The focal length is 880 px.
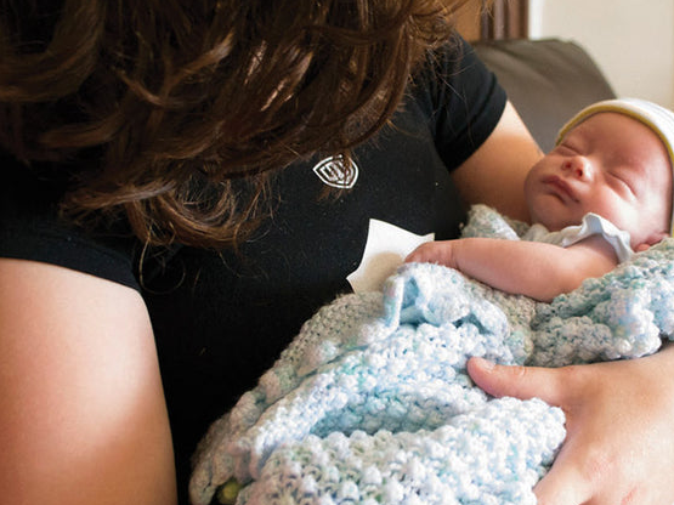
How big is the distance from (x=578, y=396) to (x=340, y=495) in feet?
0.77

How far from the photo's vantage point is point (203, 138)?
611mm

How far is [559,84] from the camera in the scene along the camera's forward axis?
60.2 inches

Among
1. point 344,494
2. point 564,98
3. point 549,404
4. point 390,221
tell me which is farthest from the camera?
point 564,98

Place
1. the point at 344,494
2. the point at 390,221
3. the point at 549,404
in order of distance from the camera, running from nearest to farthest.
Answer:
the point at 344,494, the point at 549,404, the point at 390,221

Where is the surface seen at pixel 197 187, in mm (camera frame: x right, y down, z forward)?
(-114, -54, 739)

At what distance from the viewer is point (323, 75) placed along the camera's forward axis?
65 centimetres

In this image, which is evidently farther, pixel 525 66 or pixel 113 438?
pixel 525 66

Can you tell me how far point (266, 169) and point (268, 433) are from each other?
201 millimetres

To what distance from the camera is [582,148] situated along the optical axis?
107 centimetres

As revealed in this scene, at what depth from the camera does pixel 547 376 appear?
2.35ft

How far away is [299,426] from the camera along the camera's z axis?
2.21 ft

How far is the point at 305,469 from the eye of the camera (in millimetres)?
609

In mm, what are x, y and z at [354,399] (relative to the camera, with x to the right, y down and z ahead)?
(14, 115, 693)

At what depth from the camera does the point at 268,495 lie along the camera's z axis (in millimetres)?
613

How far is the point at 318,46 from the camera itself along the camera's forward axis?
0.64 m

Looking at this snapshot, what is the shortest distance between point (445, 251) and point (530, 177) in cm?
25

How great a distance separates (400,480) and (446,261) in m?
0.28

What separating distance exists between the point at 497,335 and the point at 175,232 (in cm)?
29

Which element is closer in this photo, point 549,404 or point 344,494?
point 344,494

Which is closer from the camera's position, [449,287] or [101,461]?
[101,461]

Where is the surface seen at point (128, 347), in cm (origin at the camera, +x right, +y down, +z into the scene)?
(-15, 7, 67)

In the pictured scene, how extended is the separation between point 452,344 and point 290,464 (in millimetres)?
187
